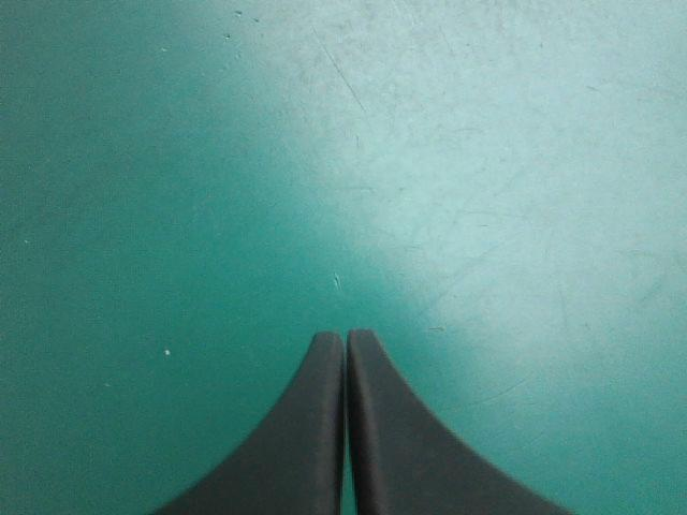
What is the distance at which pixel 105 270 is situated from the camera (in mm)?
257

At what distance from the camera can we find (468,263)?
0.803 ft

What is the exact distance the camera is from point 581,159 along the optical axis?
0.245 meters

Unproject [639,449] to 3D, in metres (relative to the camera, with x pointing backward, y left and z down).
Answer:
(-0.232, -0.130, 0.095)

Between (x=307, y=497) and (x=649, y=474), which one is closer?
(x=307, y=497)

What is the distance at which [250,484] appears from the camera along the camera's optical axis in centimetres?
6.4

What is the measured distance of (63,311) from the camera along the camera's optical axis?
0.257m

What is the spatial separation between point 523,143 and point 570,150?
0.021 metres

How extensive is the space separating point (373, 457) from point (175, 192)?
0.693ft

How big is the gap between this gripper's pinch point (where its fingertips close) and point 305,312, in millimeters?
129

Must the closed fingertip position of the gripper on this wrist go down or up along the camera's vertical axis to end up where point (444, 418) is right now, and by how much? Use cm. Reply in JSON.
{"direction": "down", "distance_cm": 5.3}

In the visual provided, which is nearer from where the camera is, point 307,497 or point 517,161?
point 307,497

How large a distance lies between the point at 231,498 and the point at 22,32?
289 millimetres

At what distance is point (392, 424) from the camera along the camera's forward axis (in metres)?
0.079

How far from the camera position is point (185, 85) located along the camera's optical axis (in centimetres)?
26.3

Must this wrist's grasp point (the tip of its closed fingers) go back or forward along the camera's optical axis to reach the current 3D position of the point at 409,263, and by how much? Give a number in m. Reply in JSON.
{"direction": "forward", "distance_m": 0.127}

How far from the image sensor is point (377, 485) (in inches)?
2.50

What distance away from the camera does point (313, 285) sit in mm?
249

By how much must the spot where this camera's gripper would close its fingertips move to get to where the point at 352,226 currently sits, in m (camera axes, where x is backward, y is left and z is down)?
(-0.130, -0.005, -0.034)

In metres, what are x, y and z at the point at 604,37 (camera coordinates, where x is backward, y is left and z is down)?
(-0.249, -0.124, -0.090)

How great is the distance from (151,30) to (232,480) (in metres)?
0.253

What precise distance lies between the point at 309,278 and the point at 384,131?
79 mm

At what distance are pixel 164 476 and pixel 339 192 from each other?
15.4 cm

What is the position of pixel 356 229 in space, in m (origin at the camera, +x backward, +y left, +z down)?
(-0.250, -0.009, -0.001)
